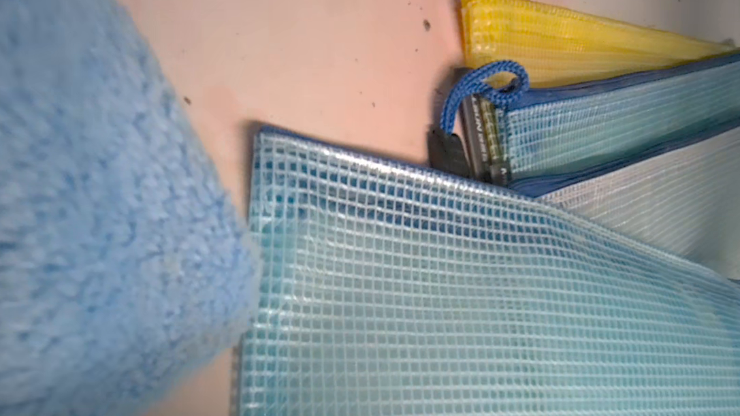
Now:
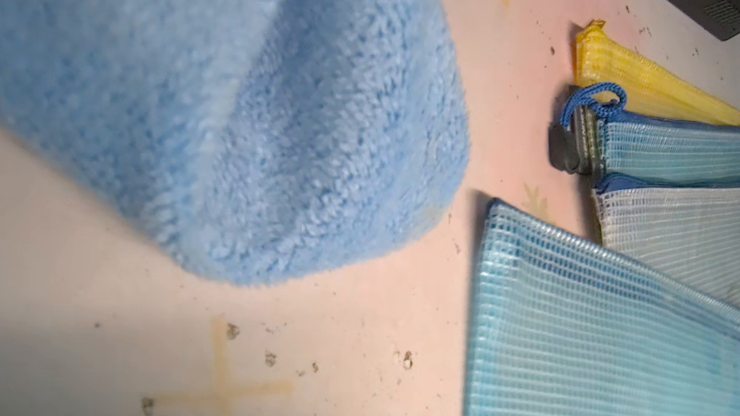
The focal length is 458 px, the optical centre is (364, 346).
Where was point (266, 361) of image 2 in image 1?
out of view
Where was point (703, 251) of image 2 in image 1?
[656, 231]
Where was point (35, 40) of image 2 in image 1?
out of view
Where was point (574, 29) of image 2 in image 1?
out of view
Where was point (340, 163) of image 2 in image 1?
out of view
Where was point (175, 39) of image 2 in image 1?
out of view
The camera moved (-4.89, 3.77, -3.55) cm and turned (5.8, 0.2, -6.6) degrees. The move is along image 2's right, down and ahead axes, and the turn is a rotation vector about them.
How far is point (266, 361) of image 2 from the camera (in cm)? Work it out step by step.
In image 1: out of view, so can't triangulate
Depth by eye ~ 10.4 cm
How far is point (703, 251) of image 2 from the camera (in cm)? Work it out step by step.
In image 1: (656, 231)
Lens distortion: small
Without the rotation = (656, 231) rotated by (-5.8, -0.2, 6.6) degrees = (657, 313)
Disparity in y = 313 - 251 = 62 px
Pixels from centre = 313 - 346 = -33 px
Depth = (focal length * move down - pixels from centre * move ahead) / disparity = (458 * 3.77 - (-33) * (-3.55)) / 62 = (1726.66 - 117.15) / 62 = 1609.51 / 62 = 26.0 cm
